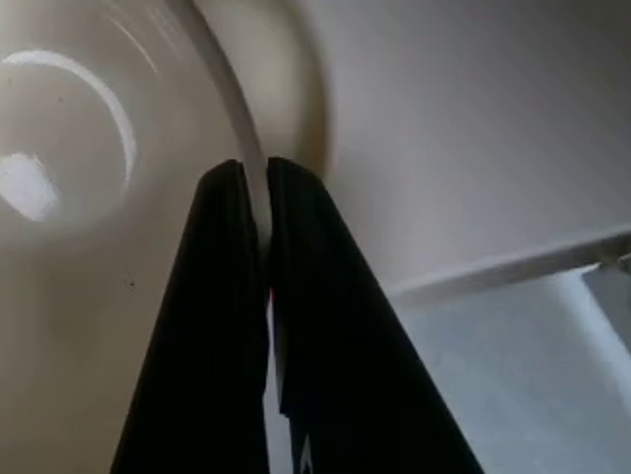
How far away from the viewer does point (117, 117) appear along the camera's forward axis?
6.45 inches

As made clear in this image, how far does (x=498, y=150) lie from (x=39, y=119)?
0.137m

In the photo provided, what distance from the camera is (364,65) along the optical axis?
0.219 meters

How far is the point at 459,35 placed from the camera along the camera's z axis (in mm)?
212

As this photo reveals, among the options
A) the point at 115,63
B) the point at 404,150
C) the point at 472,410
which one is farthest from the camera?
the point at 472,410

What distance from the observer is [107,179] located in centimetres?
17.0

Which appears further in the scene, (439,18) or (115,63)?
(439,18)

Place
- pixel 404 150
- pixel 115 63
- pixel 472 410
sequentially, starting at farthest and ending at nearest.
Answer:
pixel 472 410 > pixel 404 150 > pixel 115 63

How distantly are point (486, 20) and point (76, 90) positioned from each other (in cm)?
13.1

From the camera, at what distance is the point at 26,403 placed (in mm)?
163

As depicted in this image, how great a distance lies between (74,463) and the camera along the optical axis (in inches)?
5.94

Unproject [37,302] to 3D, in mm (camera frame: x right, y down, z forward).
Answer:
(-79, 19, 174)

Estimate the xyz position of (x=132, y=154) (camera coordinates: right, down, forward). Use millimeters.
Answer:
(-49, -22, 166)

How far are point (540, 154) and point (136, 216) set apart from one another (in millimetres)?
120

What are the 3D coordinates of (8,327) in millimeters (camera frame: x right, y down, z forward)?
(-87, 26, 172)

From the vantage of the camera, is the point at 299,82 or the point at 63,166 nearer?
the point at 63,166

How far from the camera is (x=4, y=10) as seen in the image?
0.498 ft

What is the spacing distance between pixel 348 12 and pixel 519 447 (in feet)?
1.536

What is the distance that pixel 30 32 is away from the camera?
156 millimetres

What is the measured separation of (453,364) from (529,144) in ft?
1.384

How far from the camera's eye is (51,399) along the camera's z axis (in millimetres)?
163

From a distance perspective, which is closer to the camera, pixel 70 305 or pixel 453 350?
pixel 70 305
